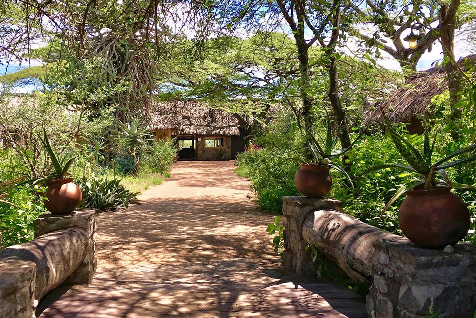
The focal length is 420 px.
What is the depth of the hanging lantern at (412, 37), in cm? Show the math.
Endpoints: (423, 25), (409, 48)
Physical size: about 34.7 cm
Size in the image = sqrt((423 - 409)^2 + (48 - 25)^2) = 27 px
Depth = focal length * physical size / size in the image = 420 * 34.7 / 27 = 539.8 cm
